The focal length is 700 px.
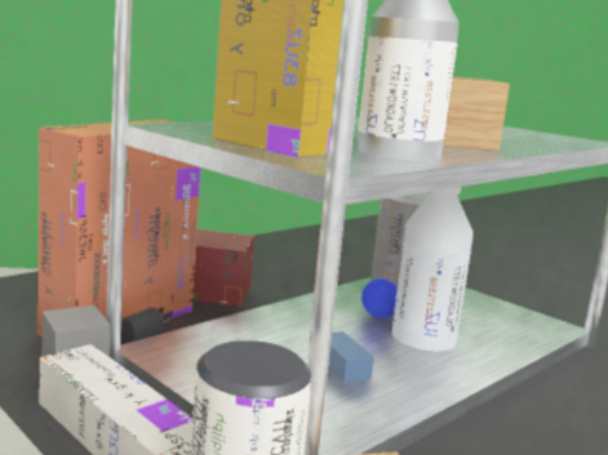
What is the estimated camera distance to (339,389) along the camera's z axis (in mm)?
606

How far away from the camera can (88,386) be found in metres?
0.512

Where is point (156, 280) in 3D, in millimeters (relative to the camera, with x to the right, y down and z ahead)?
(-153, 55, 717)

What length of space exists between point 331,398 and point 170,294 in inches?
9.26

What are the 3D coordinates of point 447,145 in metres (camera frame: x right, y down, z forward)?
(0.123, -0.071, 0.613)

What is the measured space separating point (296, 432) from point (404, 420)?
0.656ft

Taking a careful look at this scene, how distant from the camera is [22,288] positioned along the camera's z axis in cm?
78.9

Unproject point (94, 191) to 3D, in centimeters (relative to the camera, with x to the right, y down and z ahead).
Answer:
(-19.1, -3.3, 62.2)

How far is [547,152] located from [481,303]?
0.880 ft

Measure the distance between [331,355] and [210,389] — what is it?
270 millimetres

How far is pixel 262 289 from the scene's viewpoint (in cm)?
86.6

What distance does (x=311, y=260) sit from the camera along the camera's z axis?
1.001m

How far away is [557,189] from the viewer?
68.30 inches

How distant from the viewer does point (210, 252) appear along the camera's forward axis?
0.790 m

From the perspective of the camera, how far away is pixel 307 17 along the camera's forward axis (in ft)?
1.531

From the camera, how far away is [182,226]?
73.2 cm

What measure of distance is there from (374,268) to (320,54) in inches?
16.05
